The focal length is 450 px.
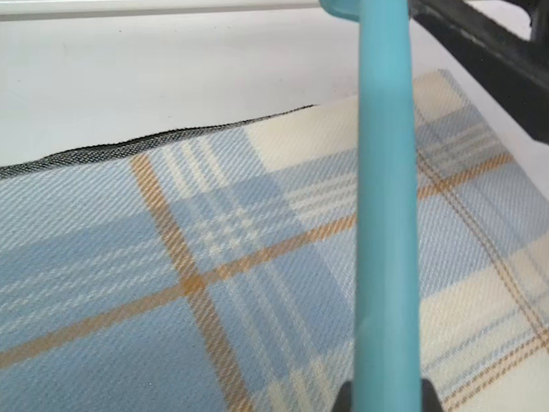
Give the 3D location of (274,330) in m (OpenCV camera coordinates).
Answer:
(0.003, 0.052, 0.224)

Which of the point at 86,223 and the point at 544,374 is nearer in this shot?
the point at 544,374

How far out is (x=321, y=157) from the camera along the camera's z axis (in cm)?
28.1

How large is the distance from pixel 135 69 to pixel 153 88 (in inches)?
0.88

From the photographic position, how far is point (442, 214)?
0.263m

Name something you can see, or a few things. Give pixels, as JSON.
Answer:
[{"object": "teal hanger", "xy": [385, 163]}]

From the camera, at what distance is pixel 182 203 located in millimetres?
260

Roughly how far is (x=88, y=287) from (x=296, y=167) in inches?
4.53

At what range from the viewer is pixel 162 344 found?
22.2 centimetres

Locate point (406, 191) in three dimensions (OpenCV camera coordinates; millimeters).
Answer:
(23, -2, 76)

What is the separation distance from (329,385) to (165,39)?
0.909 feet

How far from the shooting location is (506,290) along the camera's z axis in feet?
0.782

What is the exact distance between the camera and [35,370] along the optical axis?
0.714 ft

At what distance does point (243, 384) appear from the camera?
213 millimetres

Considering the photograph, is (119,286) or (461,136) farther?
(461,136)

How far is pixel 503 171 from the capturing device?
0.921ft

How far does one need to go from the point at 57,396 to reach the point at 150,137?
0.148 metres
